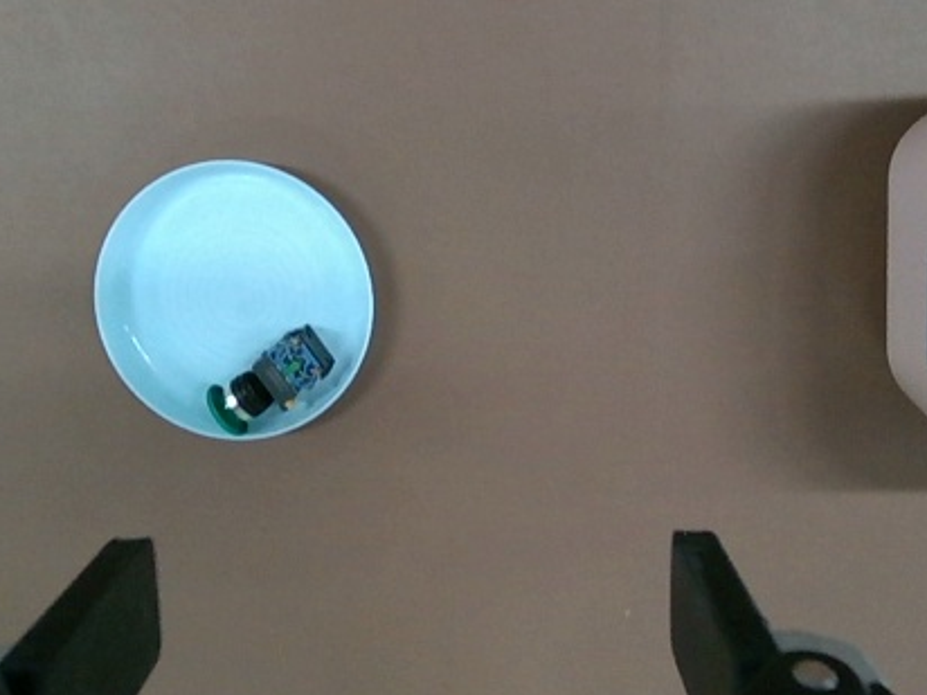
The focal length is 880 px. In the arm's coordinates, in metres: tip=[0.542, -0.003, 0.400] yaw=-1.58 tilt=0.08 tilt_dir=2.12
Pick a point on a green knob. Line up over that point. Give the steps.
Green knob: pixel (284, 374)
Spot straight below the gripper: (500, 234)
Error right in the picture ≈ -0.138 m
Error up in the picture ≈ -0.083 m
Picture right, in the arm's axes = (cos(yaw), sin(yaw)) = (cos(-1.58), sin(-1.58)) = (-0.009, -1.000)
Picture up, in the arm's axes = (-sin(yaw), cos(yaw)) = (1.000, -0.009)
Move = error right × picture right + error up × picture up = -0.138 × (-0.009, -1.000) + (-0.083) × (1.000, -0.009) = (-0.082, 0.139) m
New position = tip + move = (0.542, -0.003) + (-0.082, 0.139) = (0.460, 0.136) m
Distance to move = √((-0.082)² + 0.139²) = 0.161 m
Lined up already (within 0.02 m)? 0.161 ≥ 0.02, so no
